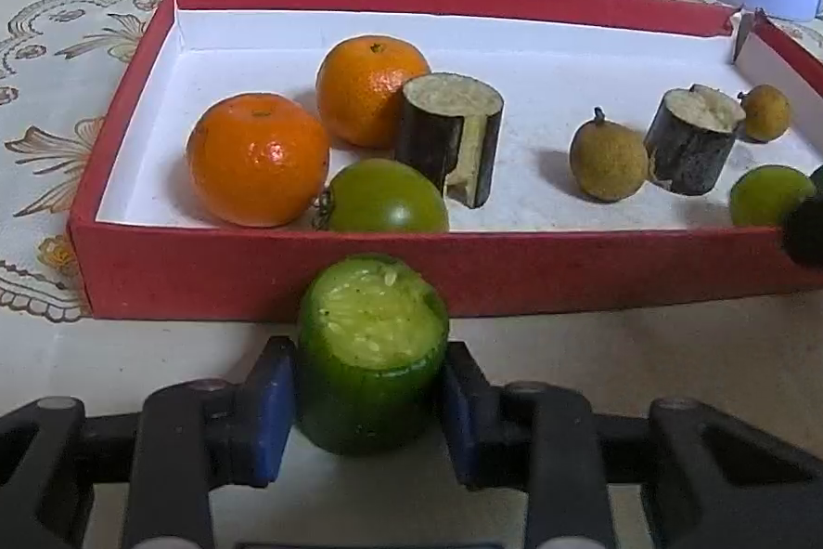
In the real world, how wide is the dark green fruit at (371, 323)?
Options: 2.9 cm | 1.4 cm
Answer: 2.9 cm
Say which is nearer to the lens: the dark green fruit at (371, 323) or the green tomato at (377, 193).
Options: the dark green fruit | the green tomato
Answer: the dark green fruit
The dark green fruit at (371, 323) — how long is it?
Options: 9.4 cm | 20.0 cm | 4.4 cm
Answer: 4.4 cm
Tell me the distance from the camera to the red tray.
Options: 11.2 cm | 16.4 cm
Answer: 16.4 cm
How far are the dark green fruit at (371, 323) and the red tray at (155, 265) from each other?
Options: 6.0 cm | 13.6 cm | 9.0 cm
Answer: 6.0 cm
